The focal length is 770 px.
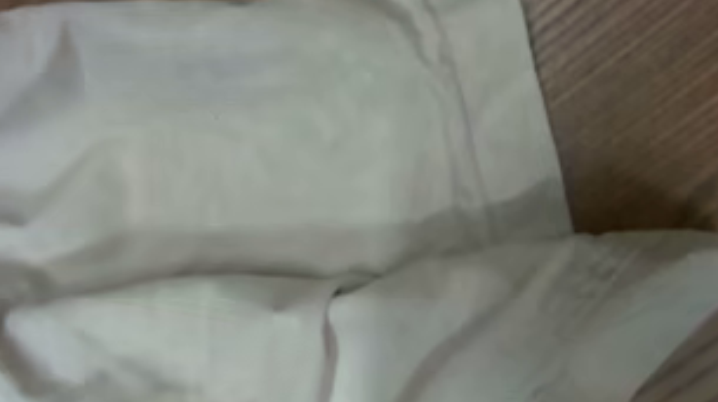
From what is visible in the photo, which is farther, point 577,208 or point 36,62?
point 36,62

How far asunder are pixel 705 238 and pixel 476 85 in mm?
92

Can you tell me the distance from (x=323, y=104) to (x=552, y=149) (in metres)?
0.080

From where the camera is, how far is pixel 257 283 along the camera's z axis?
283mm

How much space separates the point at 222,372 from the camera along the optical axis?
0.289 metres

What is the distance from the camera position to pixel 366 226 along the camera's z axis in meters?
0.273

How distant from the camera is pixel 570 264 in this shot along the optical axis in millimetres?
261

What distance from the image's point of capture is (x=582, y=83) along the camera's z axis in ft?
0.834

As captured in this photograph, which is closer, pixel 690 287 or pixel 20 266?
pixel 690 287

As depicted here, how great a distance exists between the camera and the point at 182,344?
0.291 meters

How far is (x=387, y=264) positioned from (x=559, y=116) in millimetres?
78

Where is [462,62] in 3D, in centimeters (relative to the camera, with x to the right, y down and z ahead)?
(3.5, -4.6, 26.1)

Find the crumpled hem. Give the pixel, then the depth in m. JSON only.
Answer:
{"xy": [617, 318], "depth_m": 0.260}

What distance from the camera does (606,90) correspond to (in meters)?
0.253

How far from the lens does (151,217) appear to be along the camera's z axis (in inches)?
11.31

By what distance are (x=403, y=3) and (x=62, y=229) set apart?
0.153 m

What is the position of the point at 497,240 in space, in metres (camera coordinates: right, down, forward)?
(0.048, 0.014, 0.265)

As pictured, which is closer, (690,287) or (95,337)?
(690,287)
